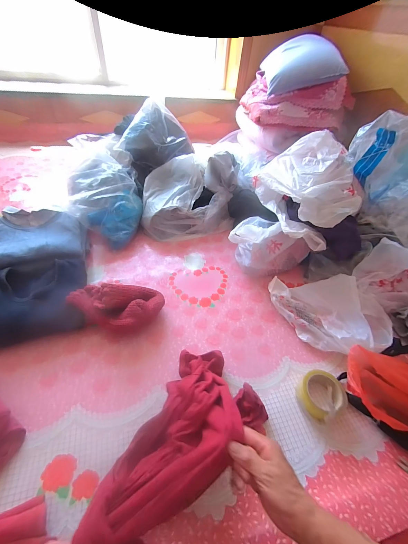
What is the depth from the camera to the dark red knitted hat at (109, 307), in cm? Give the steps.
Edge pixels: (66, 298), (161, 310)
Real size across the line of sight ~ 26.0 cm
Apparent size = sqrt((161 - 66)**2 + (310 - 298)**2) = 96 px
Focal length ~ 240 px
Depth = focal length * real size / apparent size = 240 * 26.0 / 96 = 65.0 cm
